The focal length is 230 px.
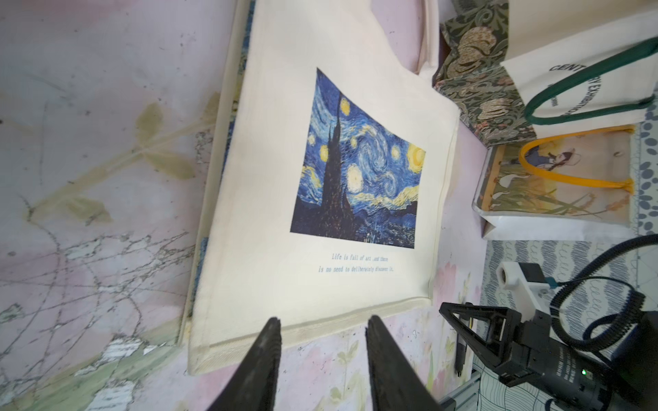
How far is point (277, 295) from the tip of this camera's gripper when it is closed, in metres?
0.108

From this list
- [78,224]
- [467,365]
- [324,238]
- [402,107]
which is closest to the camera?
[78,224]

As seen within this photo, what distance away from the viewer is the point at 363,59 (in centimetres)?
26.5

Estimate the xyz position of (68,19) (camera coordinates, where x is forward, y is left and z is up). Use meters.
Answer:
(0.124, 0.138, 0.091)

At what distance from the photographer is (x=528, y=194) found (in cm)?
51.7

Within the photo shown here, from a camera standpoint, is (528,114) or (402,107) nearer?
(402,107)

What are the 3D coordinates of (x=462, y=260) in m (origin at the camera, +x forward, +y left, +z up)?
(0.526, -0.314, -0.130)

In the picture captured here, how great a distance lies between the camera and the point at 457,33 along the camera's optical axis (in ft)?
1.197

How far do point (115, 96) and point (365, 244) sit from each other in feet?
0.805

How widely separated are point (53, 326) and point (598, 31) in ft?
1.696

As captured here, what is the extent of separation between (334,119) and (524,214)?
503 mm

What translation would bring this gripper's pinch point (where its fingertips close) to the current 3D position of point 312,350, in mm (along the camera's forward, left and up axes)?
(151, 13, -100)

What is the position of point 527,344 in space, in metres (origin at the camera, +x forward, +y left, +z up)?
(0.251, -0.220, -0.147)

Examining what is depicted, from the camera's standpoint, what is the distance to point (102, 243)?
137 millimetres

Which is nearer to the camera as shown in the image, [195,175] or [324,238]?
[195,175]

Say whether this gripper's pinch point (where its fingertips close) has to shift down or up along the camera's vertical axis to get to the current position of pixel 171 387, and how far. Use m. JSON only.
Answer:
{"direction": "down", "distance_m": 0.074}

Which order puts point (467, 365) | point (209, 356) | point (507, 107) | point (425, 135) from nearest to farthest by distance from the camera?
point (209, 356)
point (425, 135)
point (507, 107)
point (467, 365)

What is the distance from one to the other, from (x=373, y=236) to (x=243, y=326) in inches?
6.73

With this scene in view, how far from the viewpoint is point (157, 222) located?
15.4 centimetres

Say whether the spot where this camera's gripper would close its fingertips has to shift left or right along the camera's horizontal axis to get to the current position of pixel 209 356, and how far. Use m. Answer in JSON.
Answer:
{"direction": "left", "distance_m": 0.075}

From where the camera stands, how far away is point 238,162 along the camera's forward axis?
166mm

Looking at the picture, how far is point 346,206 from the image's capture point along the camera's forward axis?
0.251m

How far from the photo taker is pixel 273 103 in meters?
0.186

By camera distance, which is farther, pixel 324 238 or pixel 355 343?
pixel 355 343

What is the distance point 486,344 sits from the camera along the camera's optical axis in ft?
0.931

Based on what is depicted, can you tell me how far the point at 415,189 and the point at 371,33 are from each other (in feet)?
0.667

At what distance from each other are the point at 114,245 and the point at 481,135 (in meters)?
0.660
